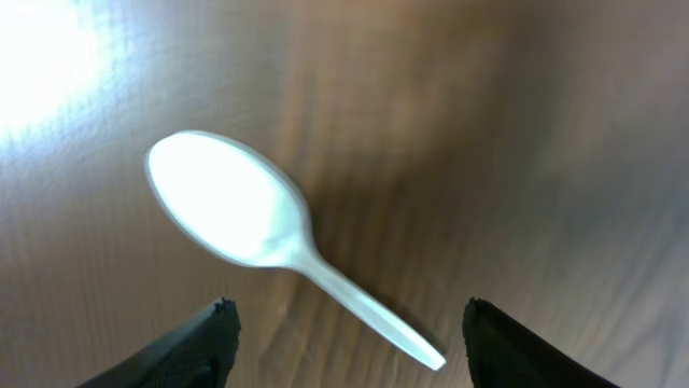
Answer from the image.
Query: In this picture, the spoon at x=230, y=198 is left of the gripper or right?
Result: left
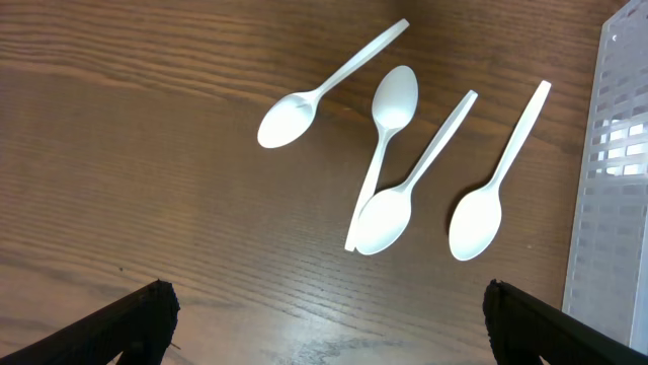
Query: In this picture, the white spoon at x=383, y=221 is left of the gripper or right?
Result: right
